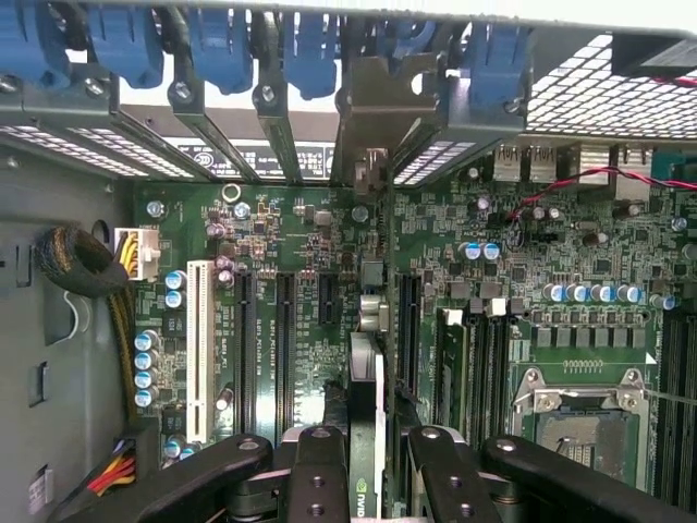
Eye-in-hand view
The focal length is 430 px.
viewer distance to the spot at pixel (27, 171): 142 mm
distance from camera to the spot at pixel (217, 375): 212 mm
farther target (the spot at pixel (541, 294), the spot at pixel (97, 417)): The spot at pixel (541, 294)
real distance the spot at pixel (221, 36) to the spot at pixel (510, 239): 175 mm
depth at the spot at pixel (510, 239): 220 mm
